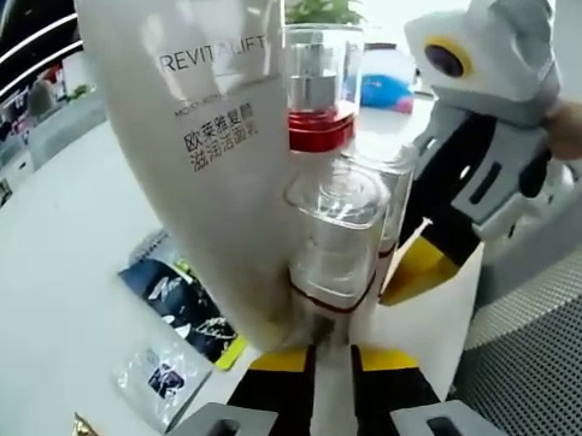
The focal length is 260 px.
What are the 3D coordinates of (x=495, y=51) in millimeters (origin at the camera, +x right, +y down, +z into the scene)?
(79, -72, 62)

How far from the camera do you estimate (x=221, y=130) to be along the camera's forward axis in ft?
0.18

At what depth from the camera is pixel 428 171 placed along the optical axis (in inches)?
5.36

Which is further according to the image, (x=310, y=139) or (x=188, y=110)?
(x=310, y=139)

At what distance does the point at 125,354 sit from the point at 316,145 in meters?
0.20

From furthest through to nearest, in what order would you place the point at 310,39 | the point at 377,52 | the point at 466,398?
the point at 377,52 > the point at 466,398 > the point at 310,39

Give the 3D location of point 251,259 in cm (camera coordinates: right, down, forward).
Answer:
(-1.3, 1.3, 7.9)

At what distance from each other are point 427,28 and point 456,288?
0.604 feet

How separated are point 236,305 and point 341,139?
2.78 inches

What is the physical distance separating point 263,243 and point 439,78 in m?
0.13

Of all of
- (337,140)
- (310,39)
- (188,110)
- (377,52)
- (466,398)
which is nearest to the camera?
(188,110)

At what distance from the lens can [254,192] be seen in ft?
0.23

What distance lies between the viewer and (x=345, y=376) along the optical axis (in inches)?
5.17

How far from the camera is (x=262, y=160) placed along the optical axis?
69 mm

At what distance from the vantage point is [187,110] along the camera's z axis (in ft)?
0.15

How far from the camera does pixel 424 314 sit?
0.15 meters

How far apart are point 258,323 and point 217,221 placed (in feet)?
0.17

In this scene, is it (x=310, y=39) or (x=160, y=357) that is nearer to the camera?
(x=310, y=39)

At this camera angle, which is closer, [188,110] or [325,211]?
[188,110]

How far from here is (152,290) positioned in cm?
18.6

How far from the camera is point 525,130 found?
0.262 feet

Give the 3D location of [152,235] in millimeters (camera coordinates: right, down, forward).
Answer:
(-146, 15, 239)

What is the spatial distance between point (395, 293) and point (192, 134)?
123 millimetres
